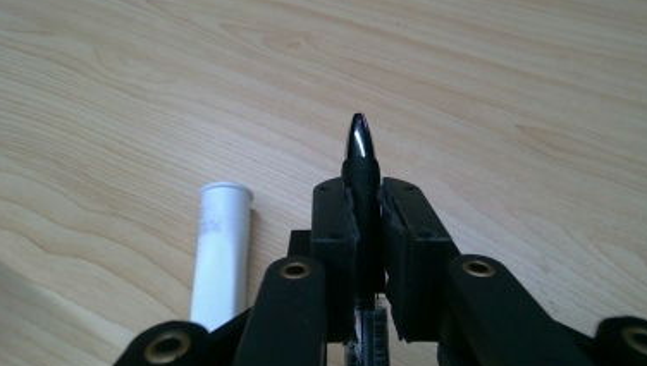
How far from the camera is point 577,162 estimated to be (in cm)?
20.2

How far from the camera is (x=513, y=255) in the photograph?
17.9 cm

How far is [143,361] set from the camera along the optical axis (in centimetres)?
5.3

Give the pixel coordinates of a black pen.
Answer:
(362,160)

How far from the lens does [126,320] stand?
17.6 centimetres

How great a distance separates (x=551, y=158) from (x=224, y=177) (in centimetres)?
18.3

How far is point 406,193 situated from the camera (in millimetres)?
94

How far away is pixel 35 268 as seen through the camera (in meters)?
0.192

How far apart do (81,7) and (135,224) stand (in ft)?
0.704

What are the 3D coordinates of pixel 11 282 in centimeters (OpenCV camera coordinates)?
(-15.6, 5.0, 18.9)

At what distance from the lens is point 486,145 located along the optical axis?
0.694 ft

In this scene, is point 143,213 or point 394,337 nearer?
point 394,337

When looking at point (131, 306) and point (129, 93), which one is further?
point (129, 93)

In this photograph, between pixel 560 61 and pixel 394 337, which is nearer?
pixel 394 337

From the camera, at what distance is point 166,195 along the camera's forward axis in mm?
209

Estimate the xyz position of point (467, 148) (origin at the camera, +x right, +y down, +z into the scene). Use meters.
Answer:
(0.082, -0.020, 0.211)

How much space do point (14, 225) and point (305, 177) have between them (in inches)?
6.29

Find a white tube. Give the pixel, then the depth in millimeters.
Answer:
(222, 251), 166 millimeters

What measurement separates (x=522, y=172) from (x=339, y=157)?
100 millimetres
